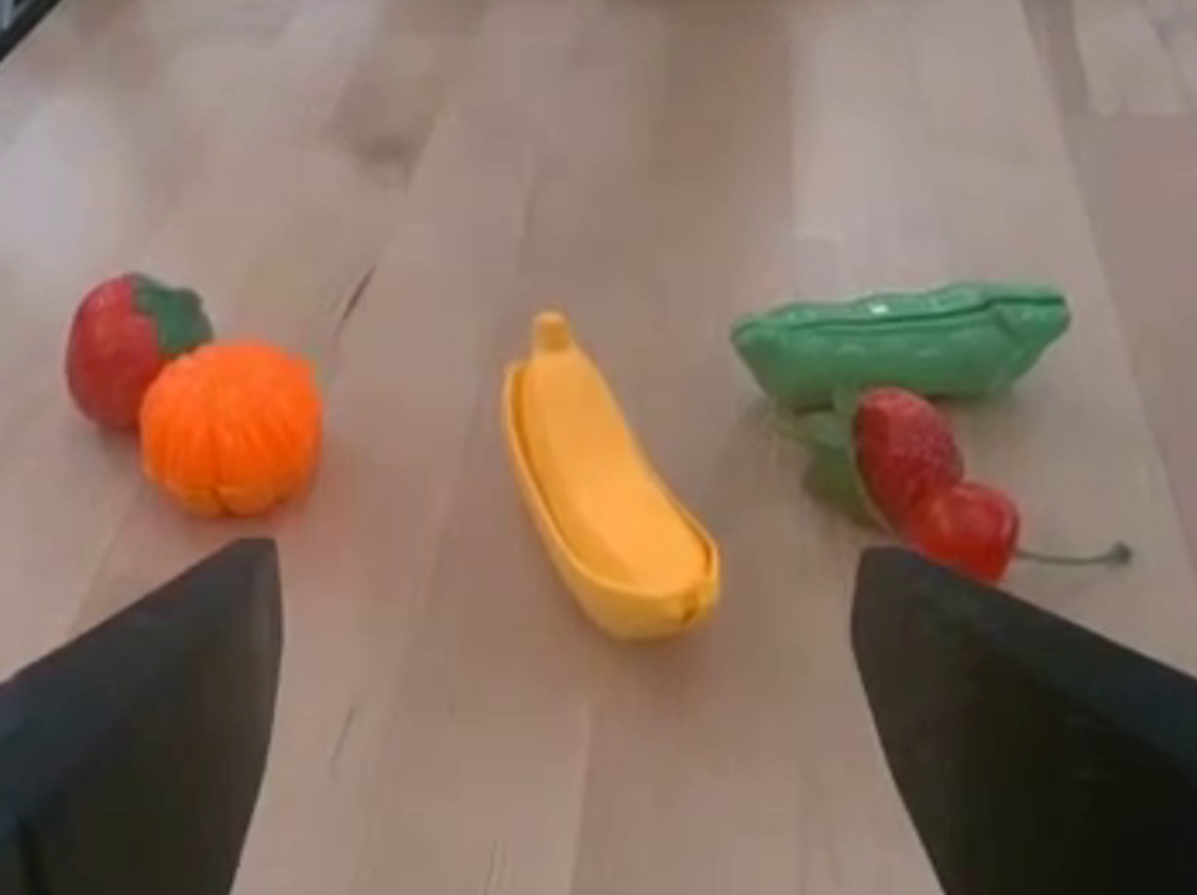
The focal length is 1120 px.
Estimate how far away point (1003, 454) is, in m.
0.310
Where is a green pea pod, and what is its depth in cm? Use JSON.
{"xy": [951, 341], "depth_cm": 30.8}
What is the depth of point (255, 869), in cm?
25.0
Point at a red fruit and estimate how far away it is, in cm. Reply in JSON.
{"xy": [135, 324], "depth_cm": 33.2}
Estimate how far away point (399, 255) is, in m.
0.406
